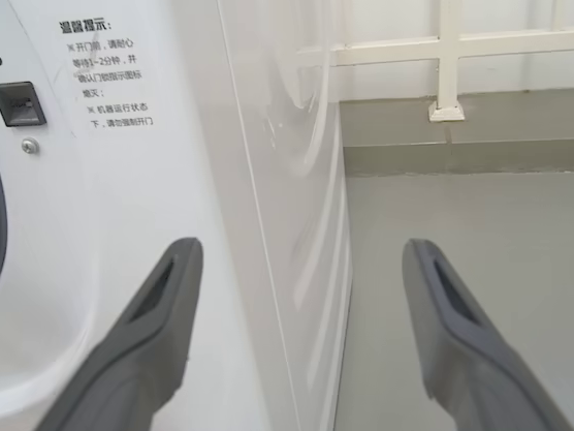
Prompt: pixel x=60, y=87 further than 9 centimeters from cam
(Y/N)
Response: Y

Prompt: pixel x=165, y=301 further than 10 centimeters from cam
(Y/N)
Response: N

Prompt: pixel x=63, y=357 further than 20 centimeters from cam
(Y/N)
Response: Y

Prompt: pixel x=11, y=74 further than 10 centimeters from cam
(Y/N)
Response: Y

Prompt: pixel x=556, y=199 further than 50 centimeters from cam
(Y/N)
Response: Y

